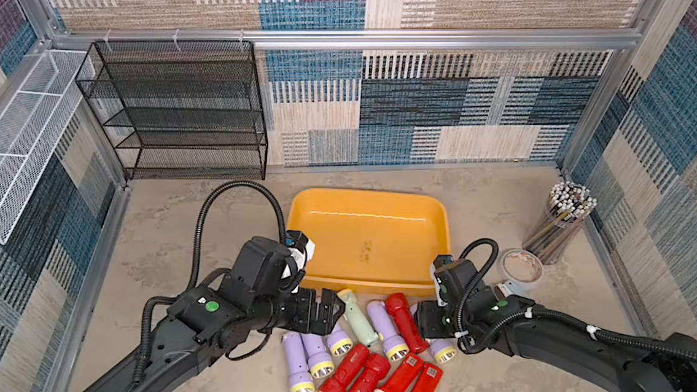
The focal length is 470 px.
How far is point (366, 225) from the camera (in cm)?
112.9
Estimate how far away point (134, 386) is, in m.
0.464
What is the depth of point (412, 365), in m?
0.864
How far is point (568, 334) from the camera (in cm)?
55.7
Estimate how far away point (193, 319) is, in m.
0.535
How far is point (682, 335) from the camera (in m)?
0.482
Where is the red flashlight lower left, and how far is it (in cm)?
(333, 390), 83.1 cm
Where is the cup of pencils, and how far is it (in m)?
(569, 203), 0.902 m
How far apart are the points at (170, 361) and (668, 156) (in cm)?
95.6
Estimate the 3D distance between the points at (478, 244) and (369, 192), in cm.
39.9
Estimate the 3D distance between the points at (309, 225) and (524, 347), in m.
0.592
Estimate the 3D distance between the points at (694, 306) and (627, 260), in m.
0.201
